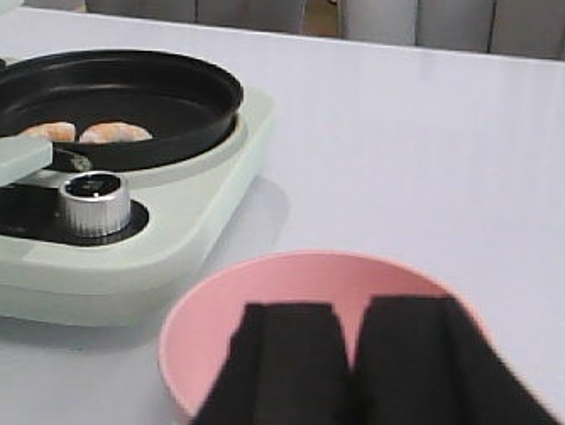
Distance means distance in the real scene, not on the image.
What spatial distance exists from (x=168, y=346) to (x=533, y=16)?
1.07 metres

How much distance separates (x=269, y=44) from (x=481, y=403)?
81.8 centimetres

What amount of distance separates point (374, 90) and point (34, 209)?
416 mm

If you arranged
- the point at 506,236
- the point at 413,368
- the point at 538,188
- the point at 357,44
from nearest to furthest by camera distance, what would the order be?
the point at 413,368 < the point at 506,236 < the point at 538,188 < the point at 357,44

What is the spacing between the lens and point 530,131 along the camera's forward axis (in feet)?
2.26

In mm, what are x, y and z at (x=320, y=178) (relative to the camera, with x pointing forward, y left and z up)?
(598, -27, 24)

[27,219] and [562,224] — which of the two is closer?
[27,219]

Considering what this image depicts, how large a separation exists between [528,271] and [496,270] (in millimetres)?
19

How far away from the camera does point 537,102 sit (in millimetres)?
750

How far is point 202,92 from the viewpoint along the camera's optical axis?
1.861ft

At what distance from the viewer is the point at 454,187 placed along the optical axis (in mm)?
591

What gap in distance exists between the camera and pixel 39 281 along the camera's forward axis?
1.270 feet

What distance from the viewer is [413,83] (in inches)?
30.97

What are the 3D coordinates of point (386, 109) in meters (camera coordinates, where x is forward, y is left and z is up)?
(0.725, -0.092, 0.091)

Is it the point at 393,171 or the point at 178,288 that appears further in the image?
the point at 393,171

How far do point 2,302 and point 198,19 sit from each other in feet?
4.93

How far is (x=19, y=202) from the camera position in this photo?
42.6cm

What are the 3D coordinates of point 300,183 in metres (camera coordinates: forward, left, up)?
(0.589, -0.013, 0.020)

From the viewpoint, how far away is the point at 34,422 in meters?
0.38

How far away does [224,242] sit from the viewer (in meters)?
0.51

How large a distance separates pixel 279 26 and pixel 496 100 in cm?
105.5

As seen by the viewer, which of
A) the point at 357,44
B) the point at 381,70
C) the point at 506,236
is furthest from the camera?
the point at 357,44
